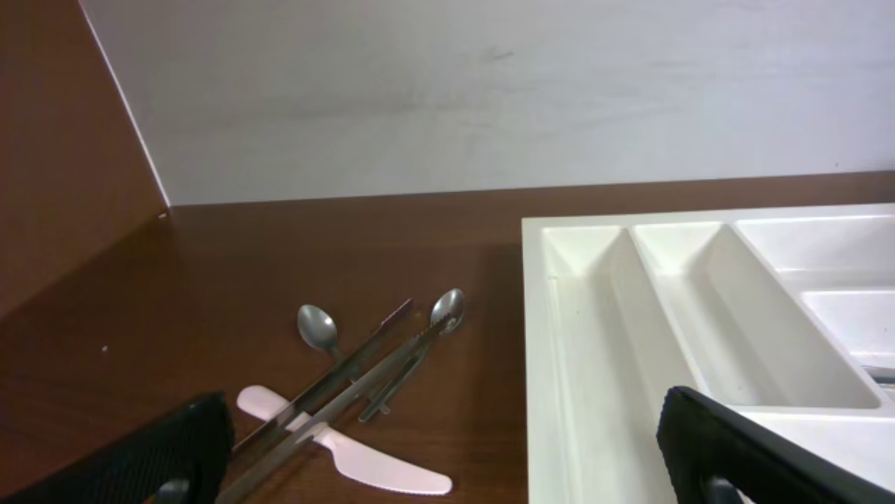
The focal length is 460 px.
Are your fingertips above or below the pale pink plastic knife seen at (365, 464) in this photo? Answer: Above.
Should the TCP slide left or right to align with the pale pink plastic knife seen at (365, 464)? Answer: Left.
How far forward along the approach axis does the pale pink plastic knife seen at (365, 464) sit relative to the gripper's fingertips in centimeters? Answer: Approximately 11.9cm.
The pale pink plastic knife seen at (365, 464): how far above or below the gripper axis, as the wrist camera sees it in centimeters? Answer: Down by 16.3cm.
